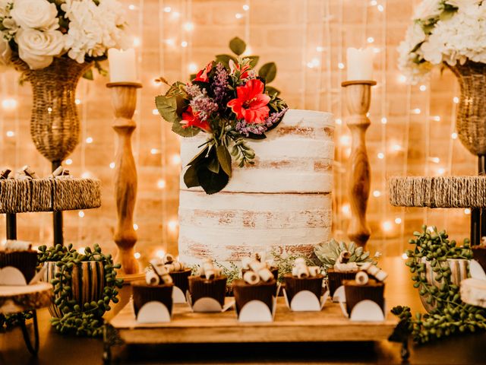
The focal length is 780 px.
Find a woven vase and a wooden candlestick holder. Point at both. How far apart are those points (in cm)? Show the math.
Woven vase: at (55, 106), depth ~ 115.1 cm
Wooden candlestick holder: at (124, 176), depth ~ 117.0 cm
Gap across the image ~ 14.4 cm
Depth gap = 117.0 - 115.1 = 1.9 cm
Distance = sqrt(gap across the image**2 + depth gap**2) = sqrt(14.4**2 + 1.9**2) = 14.5 cm
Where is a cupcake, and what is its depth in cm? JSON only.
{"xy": [255, 286], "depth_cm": 79.2}
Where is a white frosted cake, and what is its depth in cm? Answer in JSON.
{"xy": [264, 195], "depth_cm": 96.8}
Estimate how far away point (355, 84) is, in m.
1.158
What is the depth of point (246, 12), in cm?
133.2
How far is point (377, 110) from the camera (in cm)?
133.9
